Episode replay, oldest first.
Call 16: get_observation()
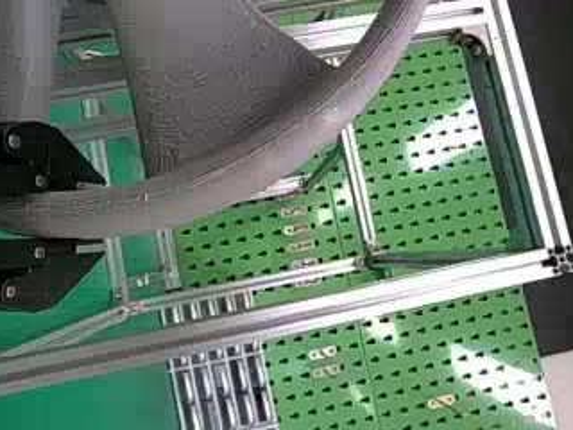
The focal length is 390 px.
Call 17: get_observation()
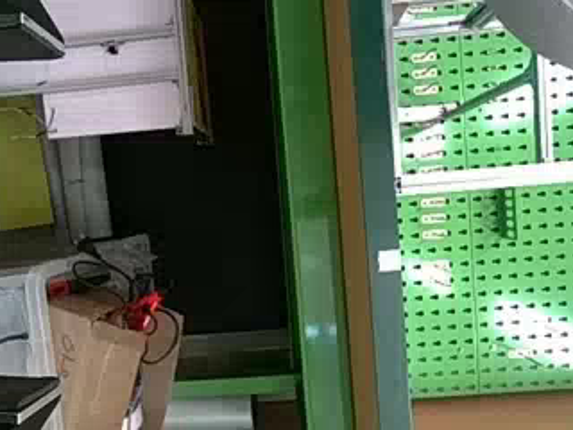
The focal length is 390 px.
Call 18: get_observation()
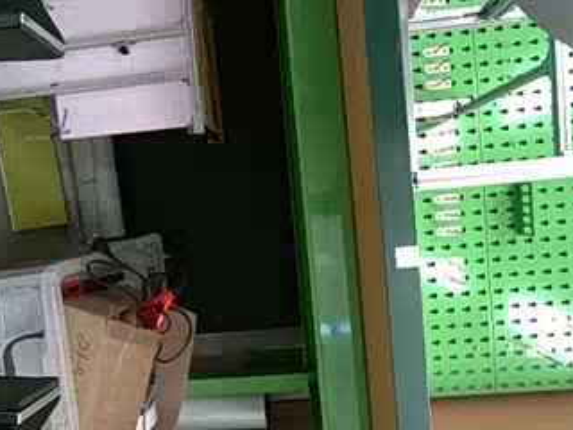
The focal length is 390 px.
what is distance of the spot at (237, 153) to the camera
About 126.5 cm.
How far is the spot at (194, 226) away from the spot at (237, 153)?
About 28.3 cm.
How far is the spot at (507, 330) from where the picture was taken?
About 124.7 cm.
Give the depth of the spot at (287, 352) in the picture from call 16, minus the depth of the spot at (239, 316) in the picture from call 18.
-23.8 cm.
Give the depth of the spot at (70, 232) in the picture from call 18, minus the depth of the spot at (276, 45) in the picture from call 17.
67.5 cm.
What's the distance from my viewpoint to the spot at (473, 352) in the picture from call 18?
About 125.0 cm.
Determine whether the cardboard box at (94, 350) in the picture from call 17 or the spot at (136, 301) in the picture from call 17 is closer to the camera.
The cardboard box at (94, 350) in the picture from call 17.
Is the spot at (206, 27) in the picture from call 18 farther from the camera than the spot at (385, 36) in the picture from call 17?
Yes.
